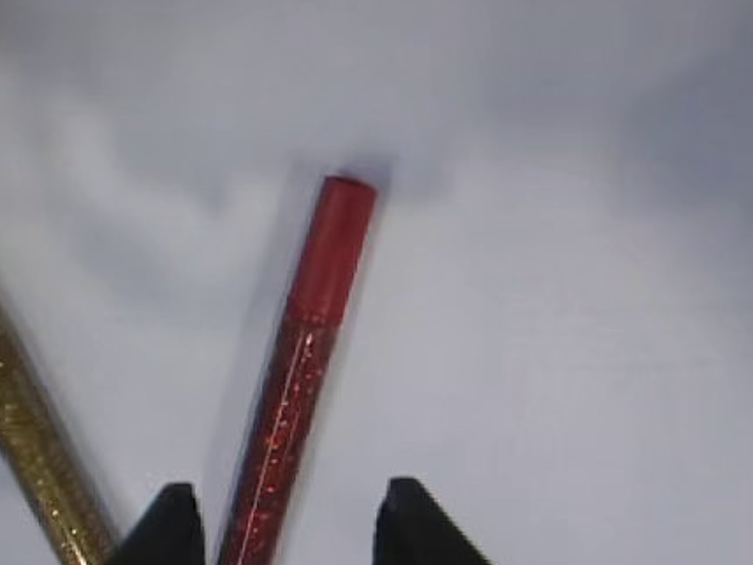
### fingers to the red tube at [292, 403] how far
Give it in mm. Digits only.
83

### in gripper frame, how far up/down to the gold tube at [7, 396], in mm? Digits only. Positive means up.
-32

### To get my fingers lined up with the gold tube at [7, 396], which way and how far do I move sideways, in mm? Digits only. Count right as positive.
-67

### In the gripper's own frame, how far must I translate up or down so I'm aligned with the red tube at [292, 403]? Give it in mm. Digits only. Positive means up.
-28

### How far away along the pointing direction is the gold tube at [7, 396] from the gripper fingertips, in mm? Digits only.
91

